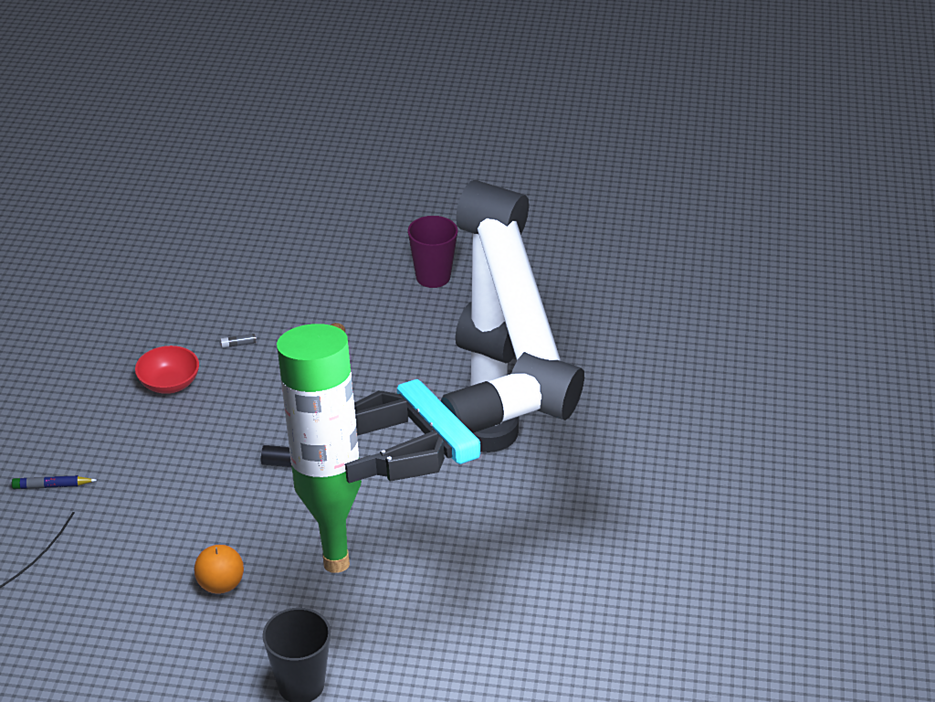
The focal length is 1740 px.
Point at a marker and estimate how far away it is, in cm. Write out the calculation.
Position in the image: (49, 482)
Endpoints: (12, 483), (96, 480)
Size in pixels = sqrt((96 - 12)**2 + (483 - 480)**2) = 84 px
Physical size ~ 11.0 cm
Depth = focal length * physical size / size in pixels = 1740 * 11.0 / 84 = 227.9 cm
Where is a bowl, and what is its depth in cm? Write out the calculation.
Position in the image: (167, 368)
Endpoints: (135, 369), (197, 369)
Size in pixels = 197 - 135 = 62 px
Physical size ~ 8.7 cm
Depth = focal length * physical size / size in pixels = 1740 * 8.7 / 62 = 244.2 cm
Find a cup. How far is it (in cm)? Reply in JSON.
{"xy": [298, 653], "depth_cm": 208.2}
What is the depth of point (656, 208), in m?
2.812
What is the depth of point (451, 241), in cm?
259.8
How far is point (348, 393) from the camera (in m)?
1.880
